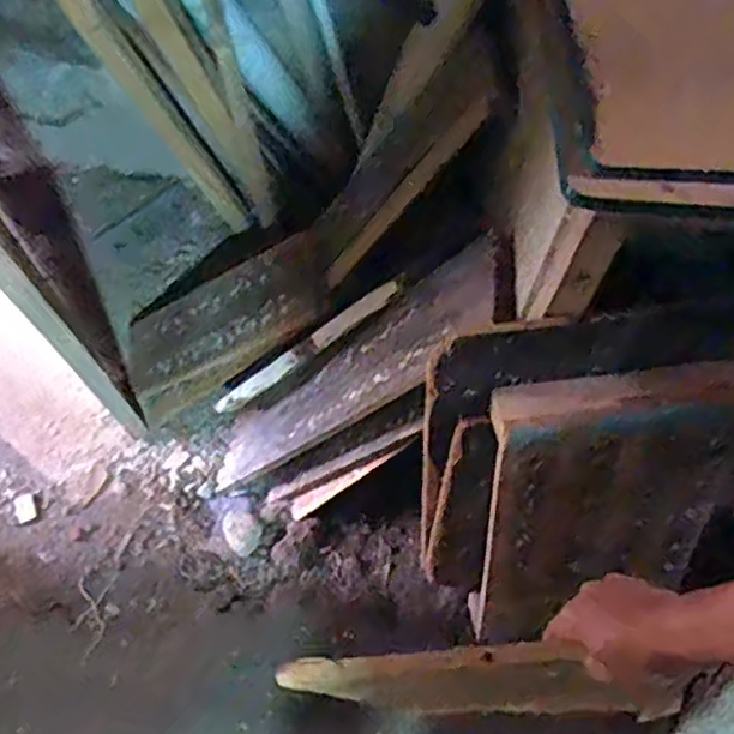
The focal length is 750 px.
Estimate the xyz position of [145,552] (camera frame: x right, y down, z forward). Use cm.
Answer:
(-41.8, 35.0, 142.0)

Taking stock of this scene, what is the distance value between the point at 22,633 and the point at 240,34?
1118 mm

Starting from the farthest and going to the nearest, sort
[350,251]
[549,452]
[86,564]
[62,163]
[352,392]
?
[62,163]
[86,564]
[350,251]
[352,392]
[549,452]

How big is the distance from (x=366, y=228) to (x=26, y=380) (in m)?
0.86

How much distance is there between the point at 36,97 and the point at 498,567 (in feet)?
4.46

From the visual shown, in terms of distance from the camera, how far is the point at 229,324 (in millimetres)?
1419

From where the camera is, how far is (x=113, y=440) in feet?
5.04

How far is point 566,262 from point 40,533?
3.718 feet

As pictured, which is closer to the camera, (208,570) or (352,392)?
(352,392)

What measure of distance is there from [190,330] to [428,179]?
0.57 m

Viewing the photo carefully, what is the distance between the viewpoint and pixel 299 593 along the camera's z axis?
131.4 cm

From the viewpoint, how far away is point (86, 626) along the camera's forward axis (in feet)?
4.36

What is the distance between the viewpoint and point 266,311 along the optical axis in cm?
137.5

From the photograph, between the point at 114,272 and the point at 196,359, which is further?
the point at 114,272

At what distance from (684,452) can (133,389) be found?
41.67 inches

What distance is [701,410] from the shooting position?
3.047 ft

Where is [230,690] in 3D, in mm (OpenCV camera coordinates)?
(-226, 535, 1245)

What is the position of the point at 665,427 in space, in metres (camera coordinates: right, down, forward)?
(0.373, 0.076, 0.941)

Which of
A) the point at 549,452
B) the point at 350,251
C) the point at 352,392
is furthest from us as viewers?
the point at 350,251

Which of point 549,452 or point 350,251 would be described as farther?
point 350,251

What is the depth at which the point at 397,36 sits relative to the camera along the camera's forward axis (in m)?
1.48

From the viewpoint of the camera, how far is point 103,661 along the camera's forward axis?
4.224 ft

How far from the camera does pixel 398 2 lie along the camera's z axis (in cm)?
140.3
